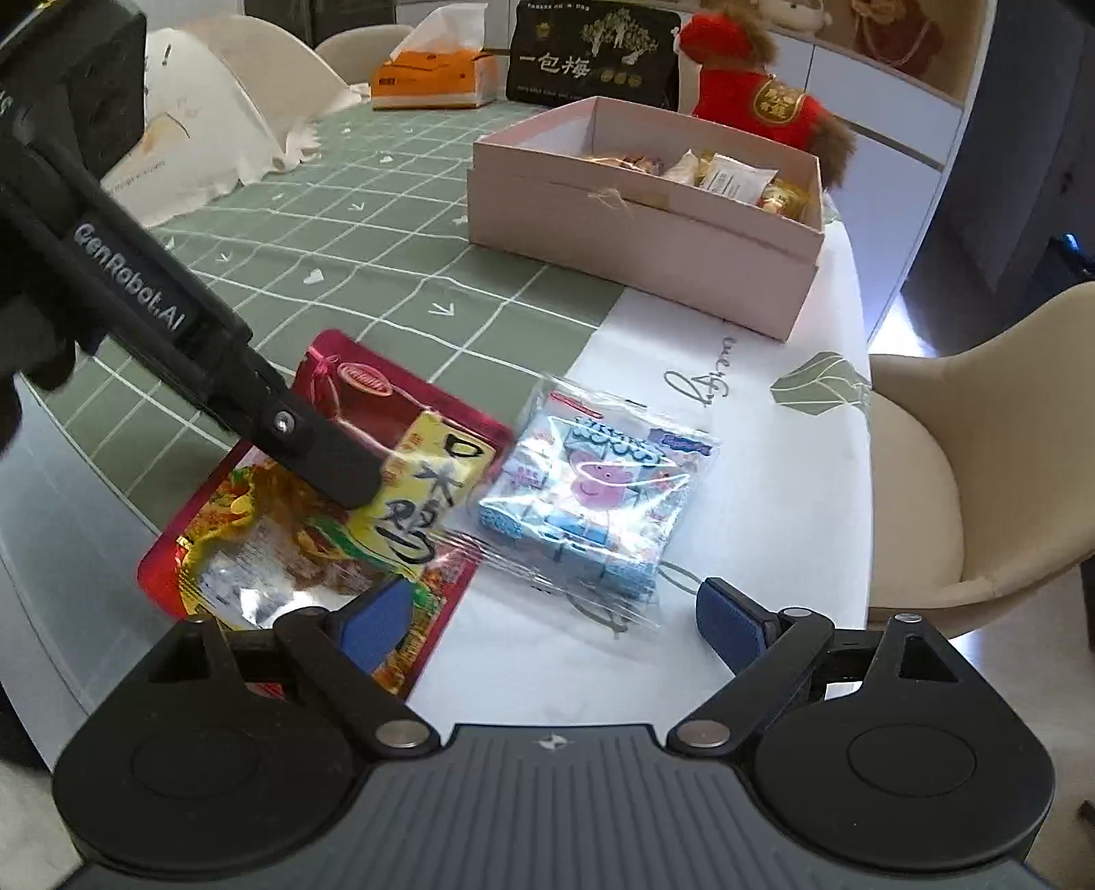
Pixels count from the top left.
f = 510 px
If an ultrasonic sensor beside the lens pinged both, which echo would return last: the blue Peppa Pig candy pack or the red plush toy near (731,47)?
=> the red plush toy
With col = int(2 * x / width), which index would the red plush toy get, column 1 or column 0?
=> column 1
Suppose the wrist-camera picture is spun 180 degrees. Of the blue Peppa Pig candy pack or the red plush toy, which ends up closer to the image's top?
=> the blue Peppa Pig candy pack
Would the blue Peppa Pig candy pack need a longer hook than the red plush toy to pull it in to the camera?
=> no
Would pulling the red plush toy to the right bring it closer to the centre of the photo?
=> no
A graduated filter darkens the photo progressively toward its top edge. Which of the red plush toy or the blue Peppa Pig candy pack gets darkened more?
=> the red plush toy
